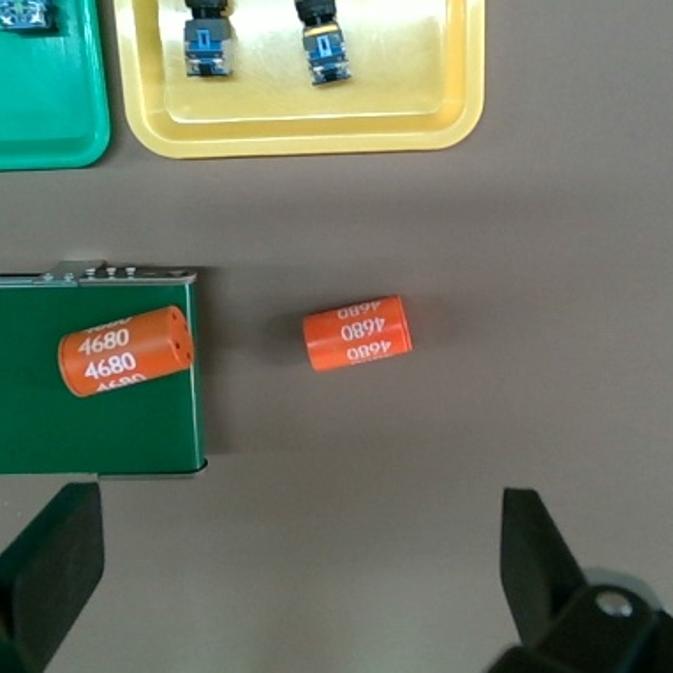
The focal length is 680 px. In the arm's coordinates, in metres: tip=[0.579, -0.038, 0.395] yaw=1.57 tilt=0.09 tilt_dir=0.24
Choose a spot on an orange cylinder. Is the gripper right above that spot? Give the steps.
Orange cylinder: pixel (147, 346)
Where the gripper would land: (324, 234)
Gap right in the picture ≈ -0.125 m
Gap up in the picture ≈ -0.063 m
Picture right, in the arm's axes = (cos(yaw), sin(yaw)) = (cos(1.57), sin(1.57)) = (0.001, 1.000)
Picture up, in the arm's axes = (-sin(yaw), cos(yaw)) = (-1.000, 0.001)
Move = gap right * picture right + gap up * picture up = -0.125 * (0.001, 1.000) + (-0.063) * (-1.000, 0.001) = (0.063, -0.125) m
Goal = tip + move = (0.579, -0.038) + (0.063, -0.125) = (0.642, -0.163) m
Distance to move = sqrt(0.063^2 + (-0.125)^2) = 0.140 m
Lined up (within 0.02 m)? 0.140 >= 0.02, so no
